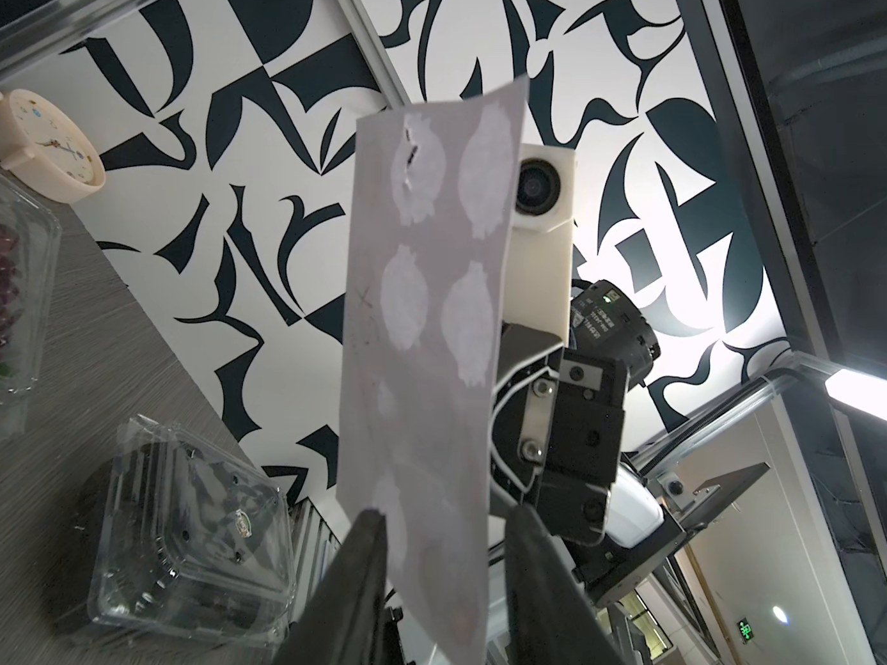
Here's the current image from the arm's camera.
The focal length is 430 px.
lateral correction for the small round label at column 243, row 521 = left
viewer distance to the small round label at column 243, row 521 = 0.412 m
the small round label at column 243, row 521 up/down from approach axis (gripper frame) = down: 0.284 m
